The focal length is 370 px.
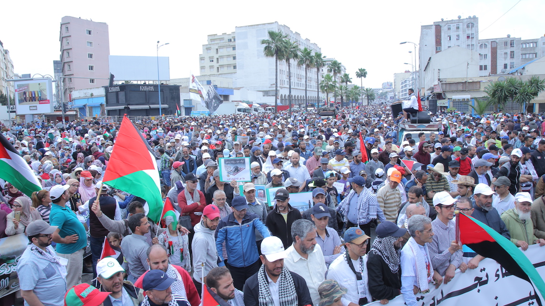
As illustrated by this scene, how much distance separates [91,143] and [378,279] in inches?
500

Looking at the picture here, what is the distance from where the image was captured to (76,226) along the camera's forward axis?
495cm

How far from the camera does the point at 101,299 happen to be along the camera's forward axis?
309 cm

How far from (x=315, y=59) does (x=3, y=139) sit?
69.6 meters

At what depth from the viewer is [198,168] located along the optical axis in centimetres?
836

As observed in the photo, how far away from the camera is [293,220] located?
5.24 metres

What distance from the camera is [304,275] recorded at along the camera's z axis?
3.81 meters

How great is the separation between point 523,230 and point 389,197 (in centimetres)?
188

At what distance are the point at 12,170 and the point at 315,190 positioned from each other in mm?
4290

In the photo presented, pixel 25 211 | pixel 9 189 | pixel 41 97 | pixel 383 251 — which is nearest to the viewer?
pixel 383 251

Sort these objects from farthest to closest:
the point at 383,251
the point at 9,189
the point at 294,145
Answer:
the point at 294,145 > the point at 9,189 > the point at 383,251

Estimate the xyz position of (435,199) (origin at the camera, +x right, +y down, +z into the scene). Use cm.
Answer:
(200, 57, 455)

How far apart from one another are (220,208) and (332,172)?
228 centimetres

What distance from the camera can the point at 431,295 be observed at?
416 centimetres

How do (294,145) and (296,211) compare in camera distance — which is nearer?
(296,211)

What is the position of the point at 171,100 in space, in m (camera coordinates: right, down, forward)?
(-16.16, -8.43, 59.55)

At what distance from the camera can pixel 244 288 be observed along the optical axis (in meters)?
3.43

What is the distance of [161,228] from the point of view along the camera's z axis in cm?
533

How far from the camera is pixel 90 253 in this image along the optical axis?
662 cm

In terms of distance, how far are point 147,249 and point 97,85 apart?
8451 centimetres

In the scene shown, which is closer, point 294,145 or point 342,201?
point 342,201

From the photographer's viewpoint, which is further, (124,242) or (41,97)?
(41,97)

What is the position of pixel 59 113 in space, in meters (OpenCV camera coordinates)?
(-30.83, -5.65, 53.58)
